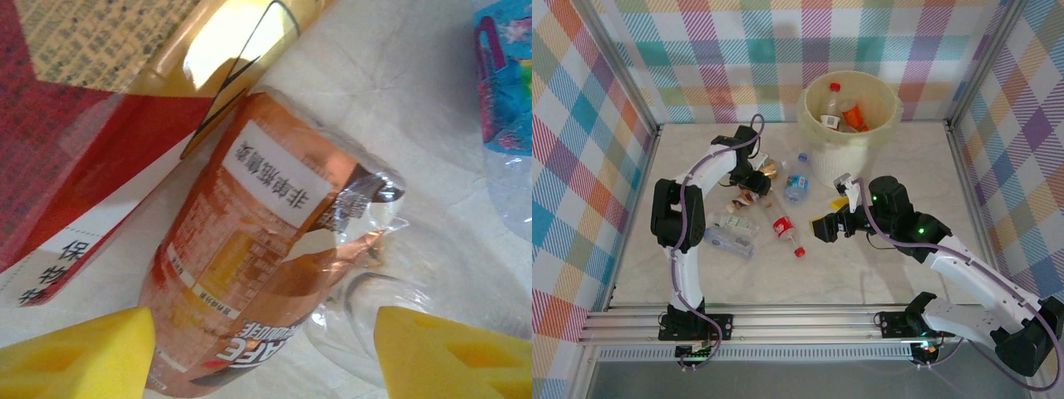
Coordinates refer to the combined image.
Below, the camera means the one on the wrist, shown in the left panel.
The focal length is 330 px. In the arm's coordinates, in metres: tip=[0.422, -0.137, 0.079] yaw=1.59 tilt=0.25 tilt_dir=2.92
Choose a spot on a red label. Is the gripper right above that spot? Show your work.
Red label: pixel (100, 125)
Spot straight below the gripper: (264, 324)
Error right in the image ≈ -0.036 m
Error up in the image ≈ 0.056 m
Image right, in the arm's axes = (cos(yaw), sin(yaw)) = (cos(1.59), sin(1.59)) = (-0.019, 1.000)
Image up, in the arm's axes = (-sin(yaw), cos(yaw)) = (-1.000, -0.019)
Move = error right · image right + error up · image up = -0.036 · (-0.019, 1.000) + 0.056 · (-1.000, -0.019) = (-0.055, -0.037) m
New position = tip + move = (0.422, -0.137) + (-0.055, -0.037) = (0.367, -0.174) m
Length of the move = √((-0.055)² + (-0.037)²) = 0.066 m
Lined up (within 0.02 m)? 0.066 ≥ 0.02, so no
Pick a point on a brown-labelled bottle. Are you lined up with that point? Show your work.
Brown-labelled bottle: pixel (250, 267)
Spot straight below the gripper: (264, 324)
Error right in the image ≈ -0.004 m
Error up in the image ≈ 0.019 m
Image right, in the arm's axes = (cos(yaw), sin(yaw)) = (cos(1.59), sin(1.59)) = (-0.019, 1.000)
Image up, in the arm's axes = (-sin(yaw), cos(yaw)) = (-1.000, -0.019)
Move = error right · image right + error up · image up = -0.004 · (-0.019, 1.000) + 0.019 · (-1.000, -0.019) = (-0.019, -0.004) m
New position = tip + move = (0.422, -0.137) + (-0.019, -0.004) = (0.403, -0.141) m
Length of the move = √((-0.019)² + (-0.004)²) = 0.019 m
Lined up (within 0.02 m)? 0.019 < 0.02, so yes
